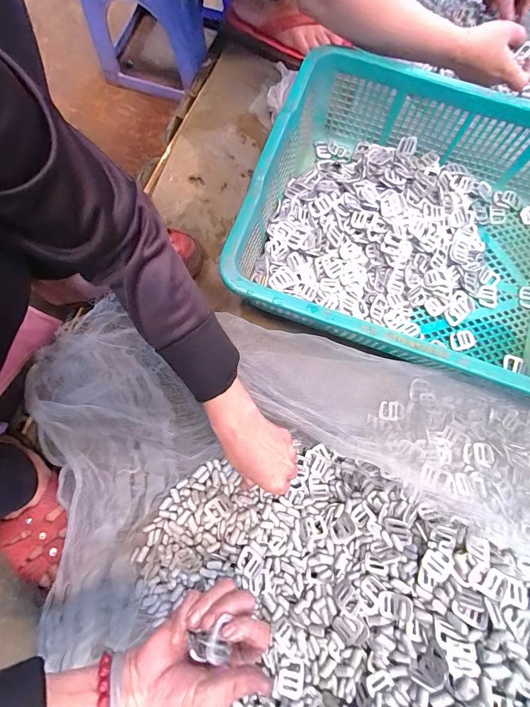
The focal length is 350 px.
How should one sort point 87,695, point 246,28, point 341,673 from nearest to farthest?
point 87,695 → point 341,673 → point 246,28

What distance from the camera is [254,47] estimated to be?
62.1 cm

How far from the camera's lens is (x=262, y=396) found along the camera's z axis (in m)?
0.420

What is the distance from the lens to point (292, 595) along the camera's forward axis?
0.415 m

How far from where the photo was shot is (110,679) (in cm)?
27.8

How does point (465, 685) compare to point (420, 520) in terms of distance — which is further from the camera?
point (420, 520)

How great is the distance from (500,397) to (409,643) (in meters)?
0.310

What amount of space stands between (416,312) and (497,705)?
0.425 metres

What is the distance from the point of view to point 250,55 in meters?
0.625

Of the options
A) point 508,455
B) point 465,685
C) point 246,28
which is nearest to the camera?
point 465,685

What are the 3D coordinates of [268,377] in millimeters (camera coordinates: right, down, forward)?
(4, 27, 392)

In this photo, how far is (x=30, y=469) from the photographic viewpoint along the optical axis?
1.347 ft

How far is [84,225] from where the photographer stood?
0.240 m

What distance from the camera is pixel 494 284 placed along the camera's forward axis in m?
0.527

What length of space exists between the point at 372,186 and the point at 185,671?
585 mm

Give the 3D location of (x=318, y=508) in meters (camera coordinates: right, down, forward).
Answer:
(0.069, 0.199, 0.444)

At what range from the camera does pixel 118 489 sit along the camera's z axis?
0.401 metres

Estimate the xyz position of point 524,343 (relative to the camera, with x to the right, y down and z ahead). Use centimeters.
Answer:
(38.7, -1.5, 51.5)

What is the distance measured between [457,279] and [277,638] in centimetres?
52.3

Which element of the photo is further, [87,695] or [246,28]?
[246,28]

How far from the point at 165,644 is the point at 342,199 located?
0.536 m

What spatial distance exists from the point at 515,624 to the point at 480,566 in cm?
4.9

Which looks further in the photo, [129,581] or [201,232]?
[201,232]
